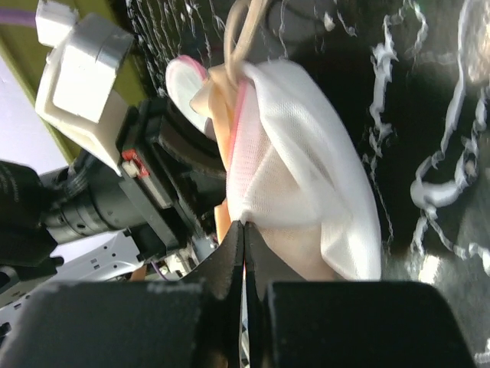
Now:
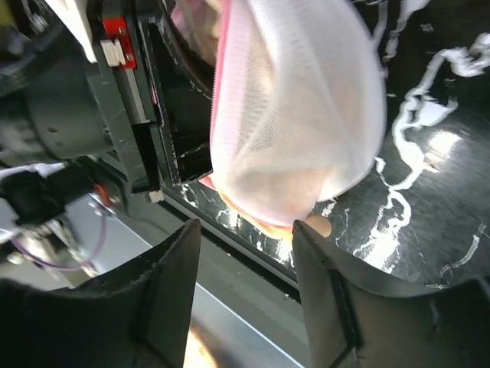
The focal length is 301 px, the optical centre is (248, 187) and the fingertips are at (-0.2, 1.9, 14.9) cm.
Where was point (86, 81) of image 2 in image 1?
[119, 184]
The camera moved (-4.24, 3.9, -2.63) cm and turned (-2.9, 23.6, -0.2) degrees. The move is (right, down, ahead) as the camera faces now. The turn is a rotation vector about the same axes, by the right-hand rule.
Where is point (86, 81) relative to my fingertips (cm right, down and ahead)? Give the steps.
Same point in image 1: (119, 184)
Lens distortion: small
With the camera's turn undone = (119, 184) rotated by (2.9, -23.6, 0.2) degrees = (-73, 164)
Disparity in x = -73 - 86 = -159 px
Pixels from centre = -73 - 248 = -321 px
Depth = (focal length * move right - pixels from centre * move ahead) / disparity = (301 * (-4.24) - (-321) * (-2.63)) / (-159) = (-1276.24 - 844.23) / (-159) = -2120.47 / (-159) = 13.3 cm
Right of the camera = (x - centre x) * depth / focal length = (86 - 248) * 13.3 / 301 = -7.2 cm
Down from the camera = (y - centre y) * depth / focal length = (81 - 187) * 13.3 / 301 = -4.7 cm
Offset = (right, down, depth) - fingertips = (-7.2, -4.7, 13.3) - (-0.2, 1.9, 14.9) = (-7.0, -6.6, -1.6) cm
Would closing now pinch that exact spot? no
